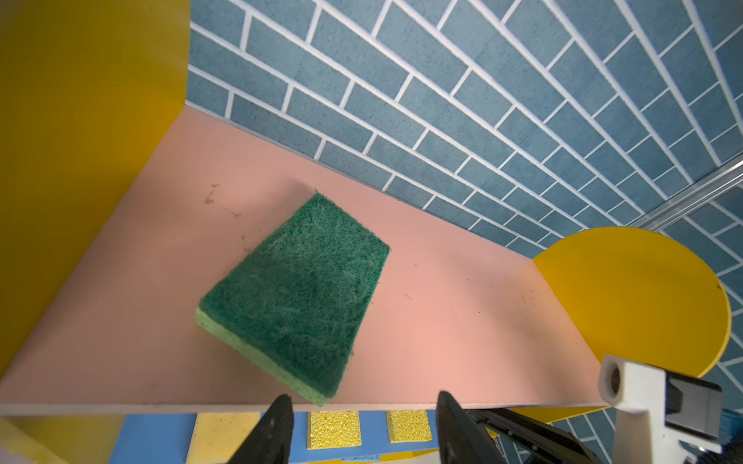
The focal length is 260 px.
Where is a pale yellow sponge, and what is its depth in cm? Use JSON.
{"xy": [334, 429], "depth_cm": 36.4}
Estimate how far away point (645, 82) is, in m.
0.362
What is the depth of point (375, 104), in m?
0.347
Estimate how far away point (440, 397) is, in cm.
9.0
